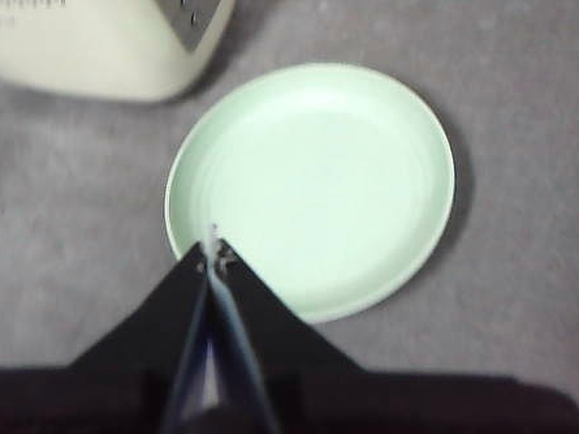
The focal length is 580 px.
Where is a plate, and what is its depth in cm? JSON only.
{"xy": [319, 167], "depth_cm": 41.9}
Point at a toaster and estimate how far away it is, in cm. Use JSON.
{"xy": [104, 4], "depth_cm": 40.6}
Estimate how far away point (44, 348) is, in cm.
43.1
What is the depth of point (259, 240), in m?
0.406
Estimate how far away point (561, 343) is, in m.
0.319
